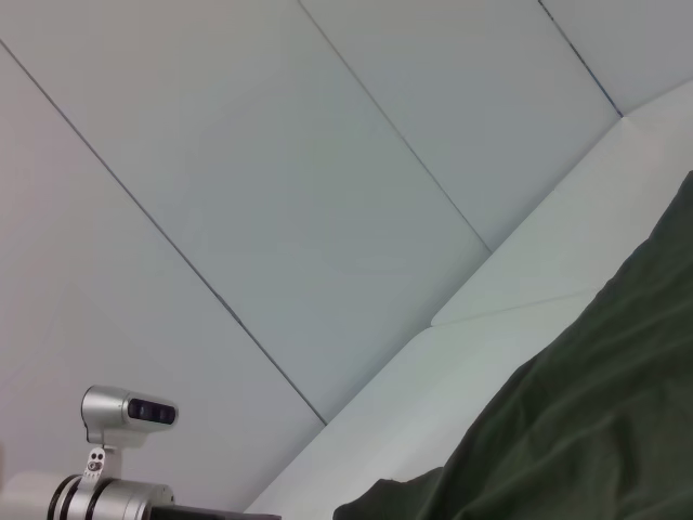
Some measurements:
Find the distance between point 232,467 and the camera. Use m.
0.859 metres.

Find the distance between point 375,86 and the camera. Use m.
1.051 metres.

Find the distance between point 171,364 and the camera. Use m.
0.855 metres.

